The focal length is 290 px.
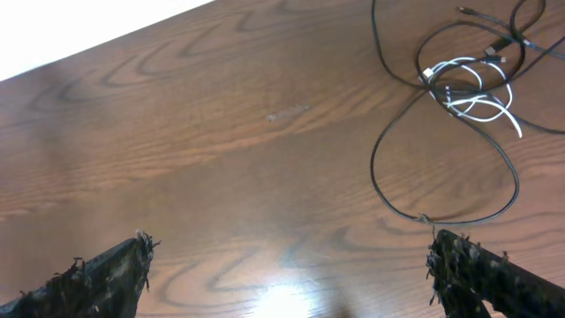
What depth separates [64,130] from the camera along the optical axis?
638 mm

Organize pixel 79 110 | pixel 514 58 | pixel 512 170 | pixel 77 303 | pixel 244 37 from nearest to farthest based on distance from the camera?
pixel 77 303 → pixel 512 170 → pixel 514 58 → pixel 244 37 → pixel 79 110

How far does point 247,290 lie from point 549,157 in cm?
52.8

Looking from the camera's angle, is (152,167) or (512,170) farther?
(152,167)

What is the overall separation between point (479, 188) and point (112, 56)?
784 mm

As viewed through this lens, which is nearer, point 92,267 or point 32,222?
point 92,267

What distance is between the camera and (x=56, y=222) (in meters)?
0.593

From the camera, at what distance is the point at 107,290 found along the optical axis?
7.8 centimetres

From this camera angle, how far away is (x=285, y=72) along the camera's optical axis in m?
0.561

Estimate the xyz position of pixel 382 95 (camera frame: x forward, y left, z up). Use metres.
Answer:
(0.514, -0.185, 0.111)

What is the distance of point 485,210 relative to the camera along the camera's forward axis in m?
0.443

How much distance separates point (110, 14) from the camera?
23.75 inches

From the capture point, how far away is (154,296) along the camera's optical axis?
0.520m

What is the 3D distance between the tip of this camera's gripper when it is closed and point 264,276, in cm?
43.0

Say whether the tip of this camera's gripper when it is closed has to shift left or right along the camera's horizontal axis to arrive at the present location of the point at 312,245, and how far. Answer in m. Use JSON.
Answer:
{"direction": "right", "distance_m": 0.055}

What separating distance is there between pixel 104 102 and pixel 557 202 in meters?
0.854

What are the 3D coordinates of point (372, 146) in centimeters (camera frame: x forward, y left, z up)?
(49.8, -16.2, 2.0)

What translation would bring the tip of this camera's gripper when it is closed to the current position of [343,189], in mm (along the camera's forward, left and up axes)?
(398, -110, -20)

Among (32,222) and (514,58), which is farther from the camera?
(32,222)

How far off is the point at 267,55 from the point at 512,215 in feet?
1.652

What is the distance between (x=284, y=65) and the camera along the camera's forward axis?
0.565m

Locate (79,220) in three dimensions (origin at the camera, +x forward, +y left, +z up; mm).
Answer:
(583, 410, -129)

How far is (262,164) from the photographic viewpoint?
531 mm

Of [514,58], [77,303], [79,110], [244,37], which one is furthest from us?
[79,110]

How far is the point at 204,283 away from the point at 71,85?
549 millimetres

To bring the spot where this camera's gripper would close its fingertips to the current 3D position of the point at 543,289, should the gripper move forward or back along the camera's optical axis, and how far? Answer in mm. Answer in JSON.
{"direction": "back", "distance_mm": 37}
